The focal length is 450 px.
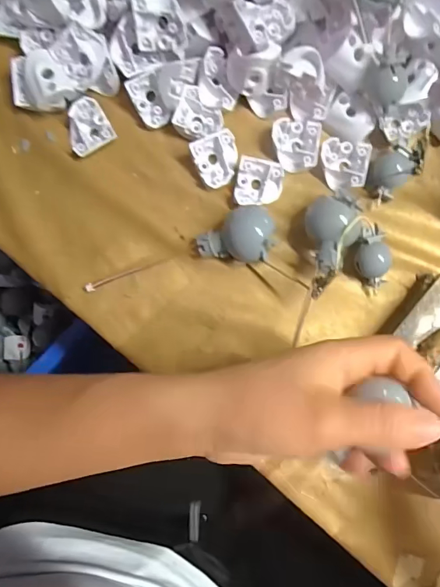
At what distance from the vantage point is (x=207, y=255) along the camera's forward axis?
304 mm

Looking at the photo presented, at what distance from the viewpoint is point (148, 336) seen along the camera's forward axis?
1.025 ft

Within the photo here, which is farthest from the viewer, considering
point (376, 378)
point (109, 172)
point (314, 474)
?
point (109, 172)

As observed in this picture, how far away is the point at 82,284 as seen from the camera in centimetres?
31.9

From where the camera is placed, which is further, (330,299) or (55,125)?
(55,125)

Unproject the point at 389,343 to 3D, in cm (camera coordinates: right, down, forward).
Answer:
(8.4, 2.5, 21.6)

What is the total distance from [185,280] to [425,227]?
171mm

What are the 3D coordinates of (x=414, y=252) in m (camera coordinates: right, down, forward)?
(0.138, -0.029, 0.313)

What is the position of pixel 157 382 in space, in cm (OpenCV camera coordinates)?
(-2.8, 4.1, 20.1)

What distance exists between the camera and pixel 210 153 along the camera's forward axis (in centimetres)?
32.2

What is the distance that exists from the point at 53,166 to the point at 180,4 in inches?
5.37

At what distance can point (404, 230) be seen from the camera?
1.023 feet

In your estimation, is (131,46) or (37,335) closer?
(131,46)

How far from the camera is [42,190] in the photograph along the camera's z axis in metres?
0.337

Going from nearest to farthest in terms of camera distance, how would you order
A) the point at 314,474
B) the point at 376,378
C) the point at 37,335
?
1. the point at 376,378
2. the point at 314,474
3. the point at 37,335

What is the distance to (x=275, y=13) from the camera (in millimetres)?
301

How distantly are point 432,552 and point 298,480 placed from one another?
10.2 cm

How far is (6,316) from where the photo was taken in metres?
0.568

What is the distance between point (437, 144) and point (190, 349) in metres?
0.227

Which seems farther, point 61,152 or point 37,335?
point 37,335

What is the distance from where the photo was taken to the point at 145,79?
321 mm

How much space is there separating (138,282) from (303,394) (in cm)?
16.5

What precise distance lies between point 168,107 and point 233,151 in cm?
5.3
